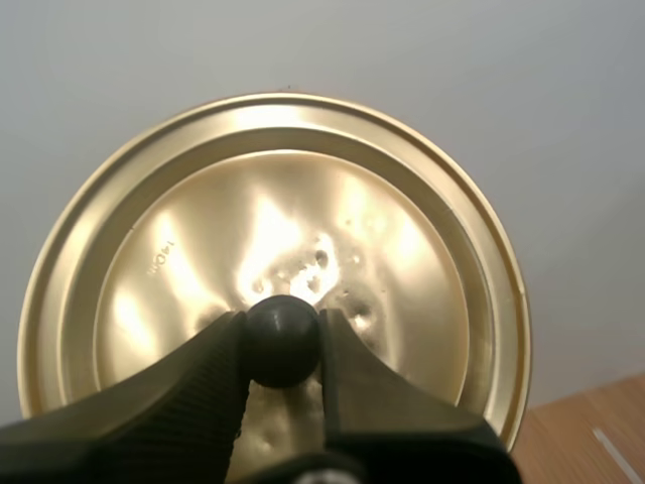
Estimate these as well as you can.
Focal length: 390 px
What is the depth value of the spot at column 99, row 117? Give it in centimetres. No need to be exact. 30
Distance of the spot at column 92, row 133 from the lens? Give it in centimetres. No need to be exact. 30
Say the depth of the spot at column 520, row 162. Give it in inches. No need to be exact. 14
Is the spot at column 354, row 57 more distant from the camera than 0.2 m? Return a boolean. True
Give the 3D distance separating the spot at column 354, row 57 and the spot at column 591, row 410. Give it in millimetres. 635
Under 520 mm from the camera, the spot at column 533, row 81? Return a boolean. True
